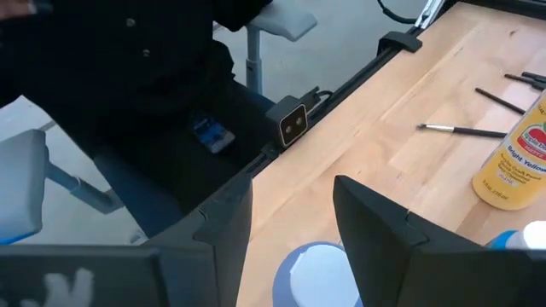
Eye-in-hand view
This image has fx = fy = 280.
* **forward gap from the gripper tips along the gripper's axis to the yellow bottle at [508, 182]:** 4.7 in
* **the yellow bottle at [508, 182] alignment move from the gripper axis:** 7.7 in right, 2.0 in down
